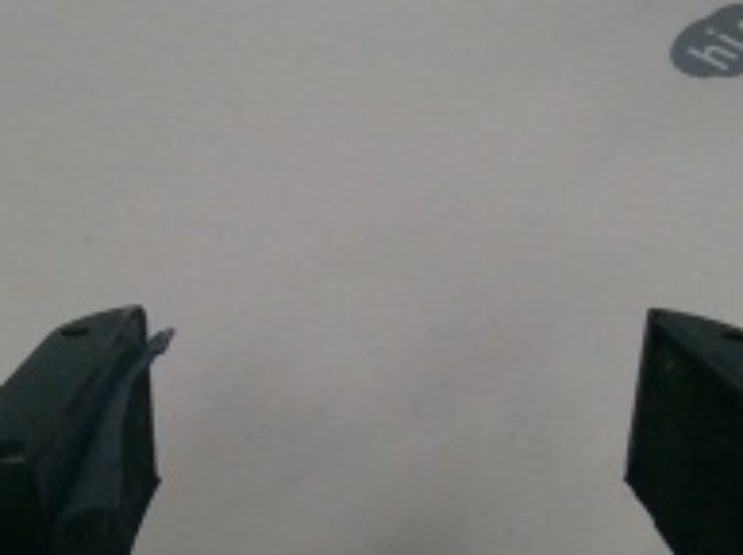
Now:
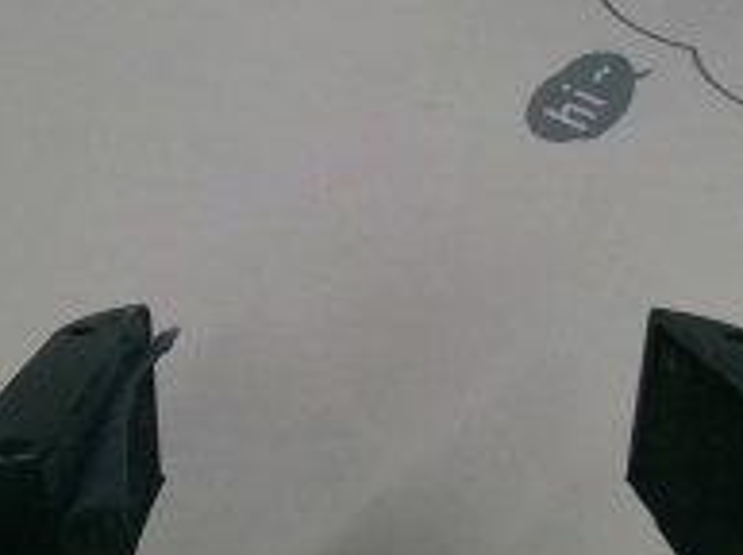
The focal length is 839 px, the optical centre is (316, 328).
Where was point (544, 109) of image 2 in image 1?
[688, 49]
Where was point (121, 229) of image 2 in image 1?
[294, 118]
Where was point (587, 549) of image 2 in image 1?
hidden
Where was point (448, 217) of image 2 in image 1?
[591, 133]
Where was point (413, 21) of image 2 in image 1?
out of view
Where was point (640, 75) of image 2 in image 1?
out of view
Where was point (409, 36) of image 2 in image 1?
out of view
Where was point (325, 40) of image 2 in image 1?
out of view
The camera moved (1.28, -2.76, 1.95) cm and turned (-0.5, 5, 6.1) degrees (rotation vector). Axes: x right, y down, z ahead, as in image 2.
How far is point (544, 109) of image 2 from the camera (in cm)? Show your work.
Same point in image 1: (688, 49)
Lens distortion: small
Corrected for the turn = (688, 49) rotated by (0.5, -5, -6.1) degrees = (574, 17)
Shift in y = 17 − 109 = -92 px
Pixels from centre = 17 − 328 = -311 px
Depth = (focal length × move down − pixels from centre × move ahead) / shift = (839 × (-2.76) − (-311) × 1.95) / (-92) = (-2315.64 − (-606.45)) / (-92) = -1709.19 / (-92) = 18.6 cm
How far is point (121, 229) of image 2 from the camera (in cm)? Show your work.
Same point in image 1: (294, 118)
Lens distortion: small
Corrected for the turn = (294, 118) rotated by (0.5, -5, -6.1) degrees = (198, 116)
Shift in y = 116 − 229 = -113 px
Pixels from centre = 116 − 328 = -212 px
Depth = (focal length × move down − pixels from centre × move ahead) / shift = (839 × (-2.76) − (-212) × 1.95) / (-113) = (-2315.64 − (-413.4)) / (-113) = -1902.24 / (-113) = 16.8 cm
